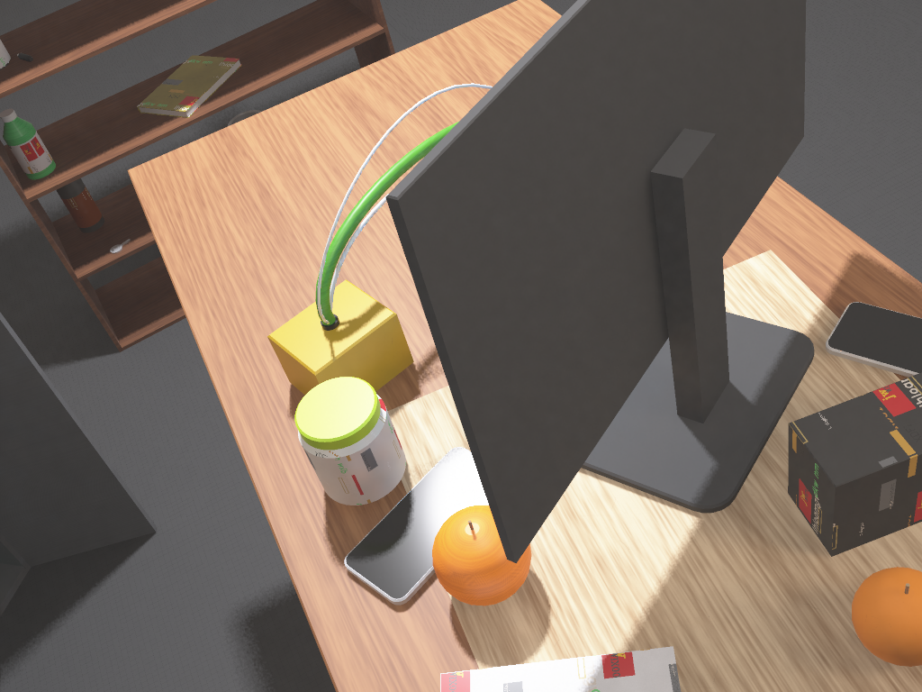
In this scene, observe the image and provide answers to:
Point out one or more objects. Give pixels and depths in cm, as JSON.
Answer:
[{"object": "monitor", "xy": [611, 254], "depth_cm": 73.5}]

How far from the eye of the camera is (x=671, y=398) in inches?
37.29

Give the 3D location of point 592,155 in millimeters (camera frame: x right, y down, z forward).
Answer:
(84, -123, 670)

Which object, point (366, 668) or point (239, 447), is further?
point (239, 447)

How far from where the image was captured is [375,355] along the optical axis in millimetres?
1024

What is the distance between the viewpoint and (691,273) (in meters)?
0.798

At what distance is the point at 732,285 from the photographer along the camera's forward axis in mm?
1045

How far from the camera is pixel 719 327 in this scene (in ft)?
2.902

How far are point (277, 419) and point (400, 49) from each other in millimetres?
2303

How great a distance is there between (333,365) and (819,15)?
2.264m

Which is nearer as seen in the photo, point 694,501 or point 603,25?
point 603,25

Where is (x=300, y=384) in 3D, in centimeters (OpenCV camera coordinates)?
(-16.2, 3.9, 105.3)

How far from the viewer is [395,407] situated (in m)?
1.029

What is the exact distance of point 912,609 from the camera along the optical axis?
70.6 centimetres

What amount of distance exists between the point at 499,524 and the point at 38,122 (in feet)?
10.056

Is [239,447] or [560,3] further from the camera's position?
[560,3]

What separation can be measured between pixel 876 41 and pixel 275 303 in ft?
6.725

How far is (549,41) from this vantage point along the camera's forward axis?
59.2 centimetres
